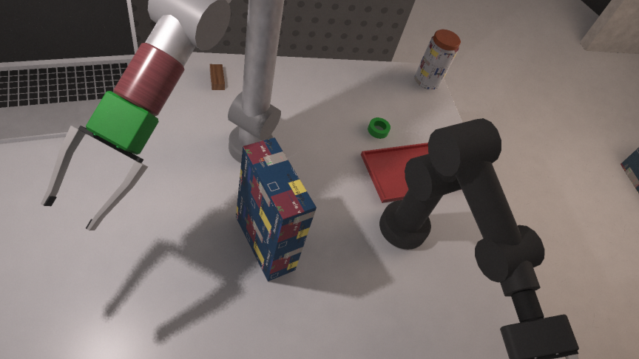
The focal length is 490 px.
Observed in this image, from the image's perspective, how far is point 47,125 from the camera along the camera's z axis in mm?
1023

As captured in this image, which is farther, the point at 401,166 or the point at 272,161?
the point at 401,166

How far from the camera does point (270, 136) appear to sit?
3.576 ft

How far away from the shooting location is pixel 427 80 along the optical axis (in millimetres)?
1313

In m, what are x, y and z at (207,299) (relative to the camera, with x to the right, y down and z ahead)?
(-0.201, 0.215, 0.882)

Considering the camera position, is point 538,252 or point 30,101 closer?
point 538,252

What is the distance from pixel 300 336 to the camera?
87.4 cm

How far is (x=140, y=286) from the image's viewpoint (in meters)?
0.87

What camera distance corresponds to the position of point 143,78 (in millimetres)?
634

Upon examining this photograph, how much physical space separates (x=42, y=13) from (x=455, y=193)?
101.0 centimetres

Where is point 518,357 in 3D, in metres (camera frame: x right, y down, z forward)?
(0.321, 0.287, 0.790)

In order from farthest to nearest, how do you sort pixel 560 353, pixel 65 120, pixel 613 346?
pixel 613 346
pixel 65 120
pixel 560 353

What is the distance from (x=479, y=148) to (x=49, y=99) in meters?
0.89

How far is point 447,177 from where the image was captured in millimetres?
847

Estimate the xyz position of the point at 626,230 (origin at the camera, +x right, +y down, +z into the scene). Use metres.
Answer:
(1.361, 0.225, 2.175)

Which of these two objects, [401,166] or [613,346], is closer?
[401,166]

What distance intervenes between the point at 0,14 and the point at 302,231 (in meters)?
0.83

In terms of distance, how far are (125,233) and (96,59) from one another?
47.4 centimetres

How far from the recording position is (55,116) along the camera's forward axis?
3.414ft

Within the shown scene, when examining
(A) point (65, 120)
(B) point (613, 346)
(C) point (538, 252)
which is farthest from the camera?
(B) point (613, 346)

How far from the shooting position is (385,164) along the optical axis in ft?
3.77

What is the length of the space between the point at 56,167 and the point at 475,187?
62.3cm

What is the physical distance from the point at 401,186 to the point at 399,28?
771 millimetres
